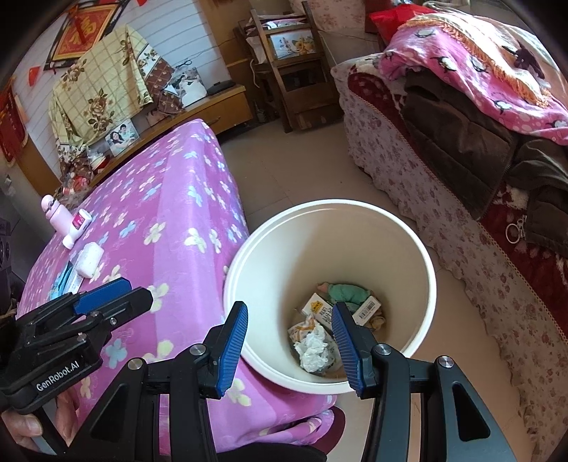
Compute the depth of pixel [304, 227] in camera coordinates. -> ~35.4 centimetres
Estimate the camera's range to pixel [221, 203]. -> ~45.0 centimetres
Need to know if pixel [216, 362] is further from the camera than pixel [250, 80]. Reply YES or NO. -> NO
